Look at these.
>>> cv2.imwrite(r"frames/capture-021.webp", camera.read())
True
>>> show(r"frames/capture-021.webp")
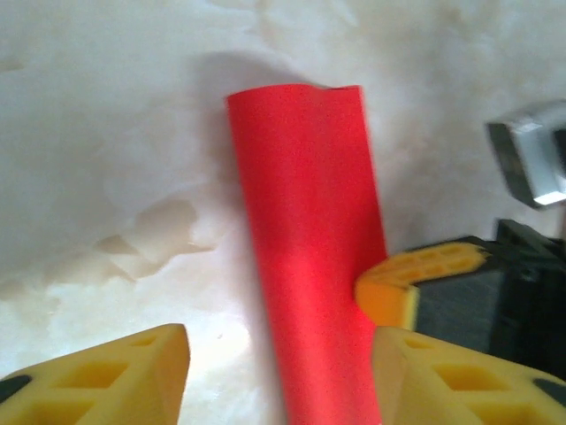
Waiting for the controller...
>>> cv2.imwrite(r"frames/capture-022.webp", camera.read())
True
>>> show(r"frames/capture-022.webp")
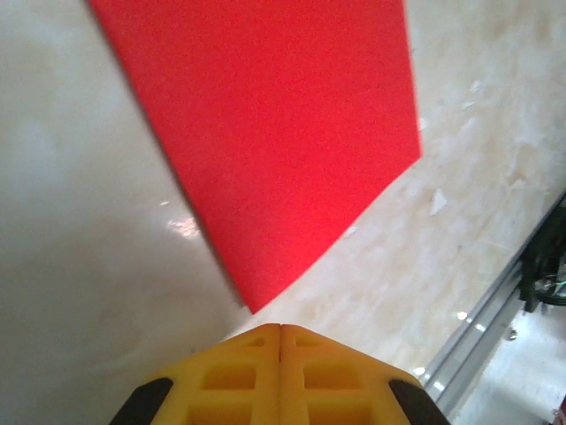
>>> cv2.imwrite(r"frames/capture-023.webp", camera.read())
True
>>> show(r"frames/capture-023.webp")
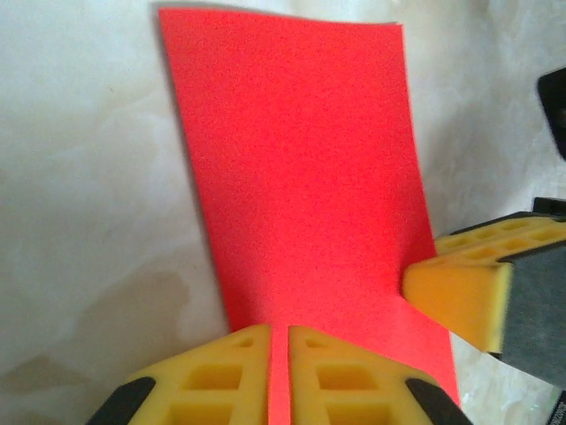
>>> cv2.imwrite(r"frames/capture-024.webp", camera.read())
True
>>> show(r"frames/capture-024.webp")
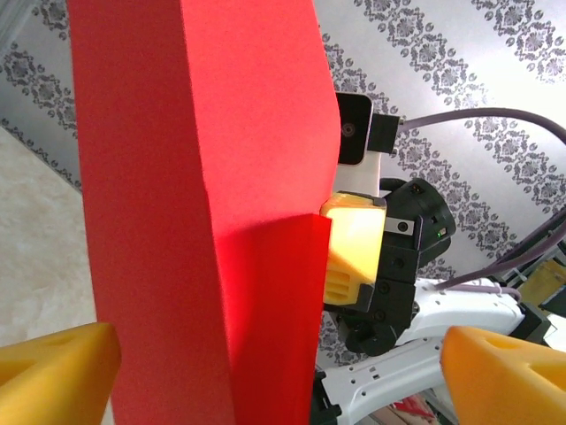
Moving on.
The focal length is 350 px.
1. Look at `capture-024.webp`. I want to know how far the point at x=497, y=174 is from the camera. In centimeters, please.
67.9 cm
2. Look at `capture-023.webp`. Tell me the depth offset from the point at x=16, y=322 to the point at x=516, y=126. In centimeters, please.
15.5 cm
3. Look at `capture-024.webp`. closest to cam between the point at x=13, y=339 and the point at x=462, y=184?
The point at x=13, y=339
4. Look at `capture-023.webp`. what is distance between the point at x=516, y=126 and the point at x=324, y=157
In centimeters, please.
18.0 cm
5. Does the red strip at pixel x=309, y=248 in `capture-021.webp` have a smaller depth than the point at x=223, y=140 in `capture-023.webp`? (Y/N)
N
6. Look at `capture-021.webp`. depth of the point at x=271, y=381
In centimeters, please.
17.2 cm
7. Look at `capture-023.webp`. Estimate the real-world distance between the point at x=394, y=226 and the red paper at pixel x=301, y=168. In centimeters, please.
5.4 cm
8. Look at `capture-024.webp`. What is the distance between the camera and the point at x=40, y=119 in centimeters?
68.7 cm
